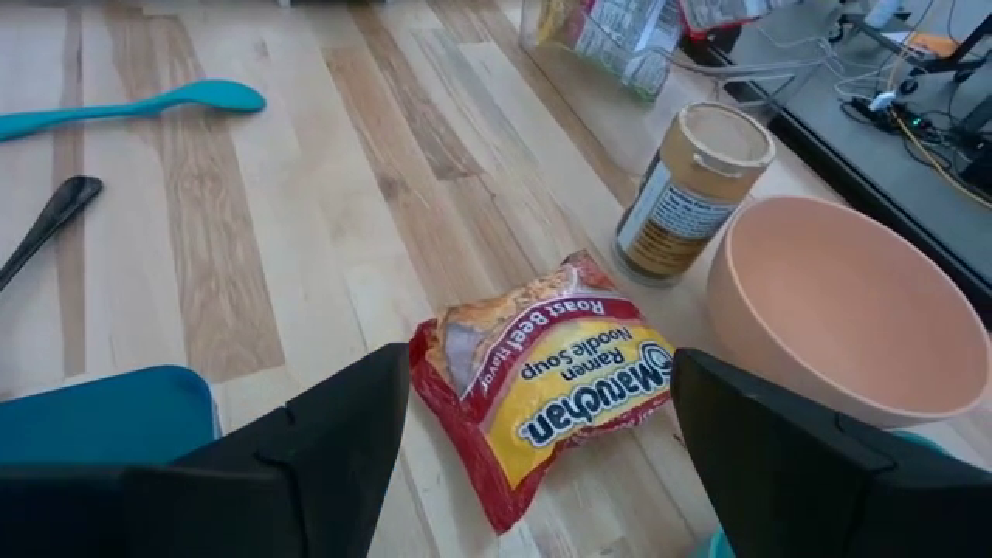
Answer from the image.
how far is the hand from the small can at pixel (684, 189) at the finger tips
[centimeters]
Roughly 21.4 cm.
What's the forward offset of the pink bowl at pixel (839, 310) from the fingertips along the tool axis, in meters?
Roughly 0.211 m.
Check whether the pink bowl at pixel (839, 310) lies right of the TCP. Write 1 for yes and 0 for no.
1
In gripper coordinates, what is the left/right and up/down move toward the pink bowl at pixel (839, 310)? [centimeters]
21.9 cm right, 8.0 cm down.
